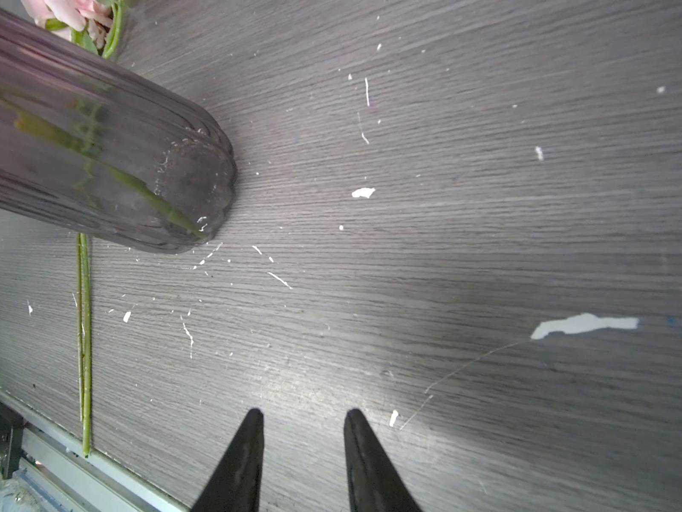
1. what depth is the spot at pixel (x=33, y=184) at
It's about 12 centimetres away.
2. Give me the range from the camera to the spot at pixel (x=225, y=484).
Depth: 6 centimetres.
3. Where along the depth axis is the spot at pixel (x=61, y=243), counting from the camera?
Depth: 28 centimetres.
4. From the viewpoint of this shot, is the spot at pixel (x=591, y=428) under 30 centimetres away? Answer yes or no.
Yes
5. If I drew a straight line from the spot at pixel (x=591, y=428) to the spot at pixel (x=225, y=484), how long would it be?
It's about 14 centimetres.
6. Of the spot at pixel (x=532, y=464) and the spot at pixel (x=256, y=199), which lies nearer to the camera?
Closer: the spot at pixel (x=532, y=464)
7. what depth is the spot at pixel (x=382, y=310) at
Estimated at 16 centimetres.
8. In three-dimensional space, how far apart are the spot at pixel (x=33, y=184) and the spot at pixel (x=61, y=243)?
About 23 centimetres apart.
